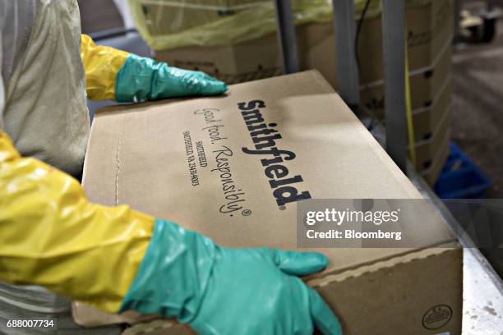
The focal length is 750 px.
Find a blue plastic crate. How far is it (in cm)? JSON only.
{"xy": [461, 177], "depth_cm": 362.2}
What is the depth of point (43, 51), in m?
1.92
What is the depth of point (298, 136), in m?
2.09
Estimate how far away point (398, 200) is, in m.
1.83
